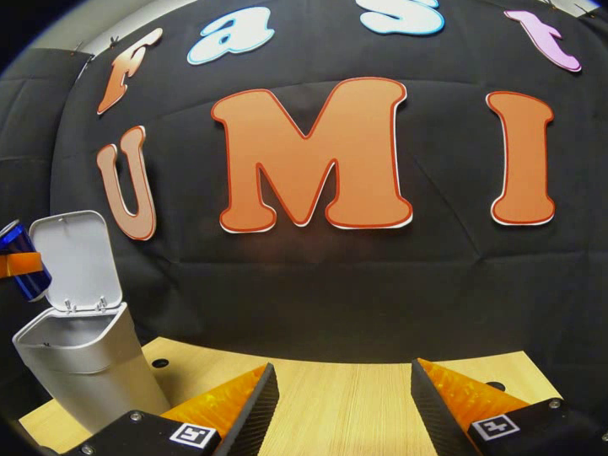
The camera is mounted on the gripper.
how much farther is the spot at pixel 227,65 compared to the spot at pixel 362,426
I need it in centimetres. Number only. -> 13.1
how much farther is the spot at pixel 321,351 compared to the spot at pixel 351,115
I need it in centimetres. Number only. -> 14.6
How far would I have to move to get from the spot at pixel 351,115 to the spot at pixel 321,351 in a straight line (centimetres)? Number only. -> 56.7
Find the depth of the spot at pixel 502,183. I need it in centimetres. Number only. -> 38.1
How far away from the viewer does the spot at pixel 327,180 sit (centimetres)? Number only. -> 45.3
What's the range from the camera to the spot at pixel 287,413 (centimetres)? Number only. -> 40.1
